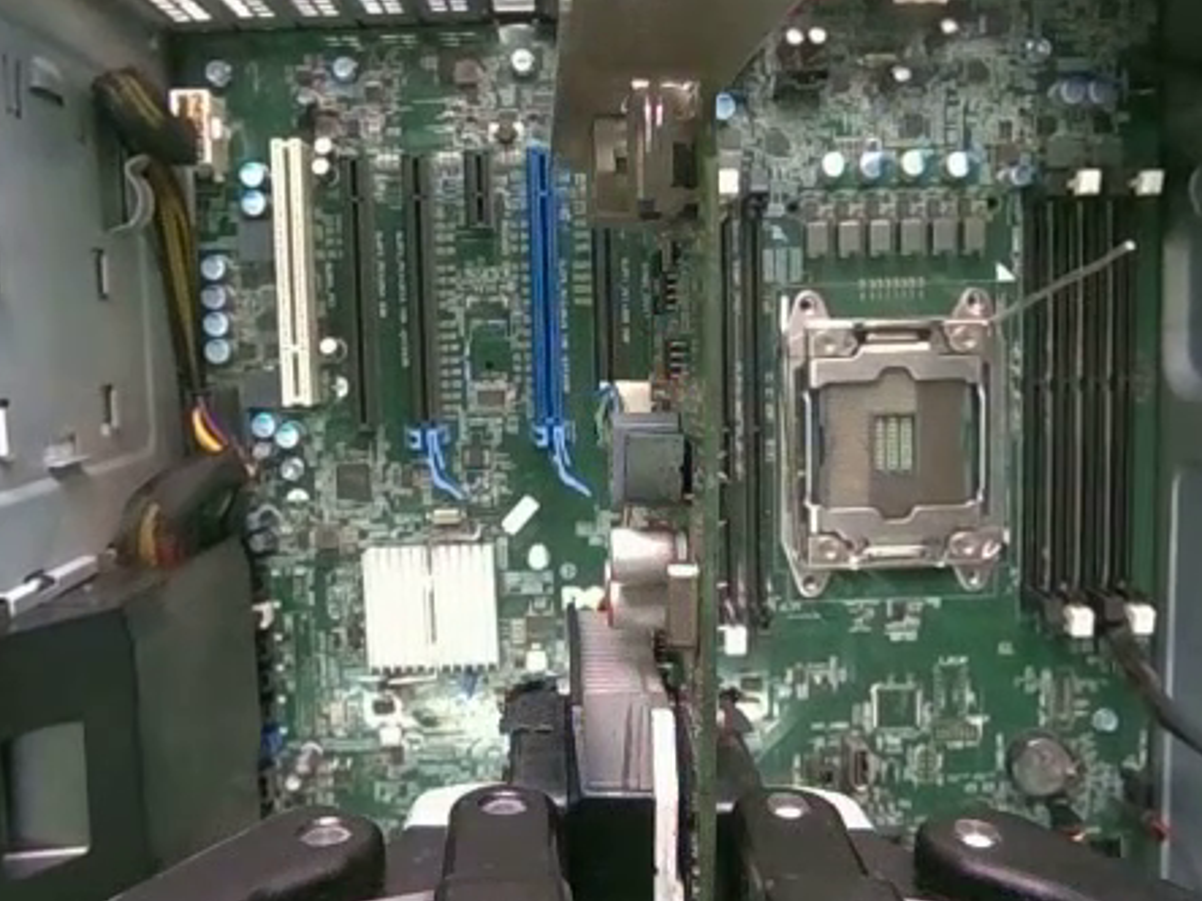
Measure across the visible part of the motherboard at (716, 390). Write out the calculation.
Actual size ≈ 31.4 cm
Edge pixels: (215, 390), (1154, 390)
Size in the image = 1154 − 215 = 939 px
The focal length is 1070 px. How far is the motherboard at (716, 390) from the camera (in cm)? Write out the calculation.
Depth = focal length × actual size / size in the image = 1070 × 31.4 / 939 = 35.8 cm
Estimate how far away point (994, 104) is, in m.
0.35
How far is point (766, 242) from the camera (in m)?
0.35
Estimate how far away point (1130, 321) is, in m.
0.35
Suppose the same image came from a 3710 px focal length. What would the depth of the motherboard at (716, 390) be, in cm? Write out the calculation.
Depth = focal length × actual size / size in the image = 3710 × 31.4 / 939 = 124.1 cm
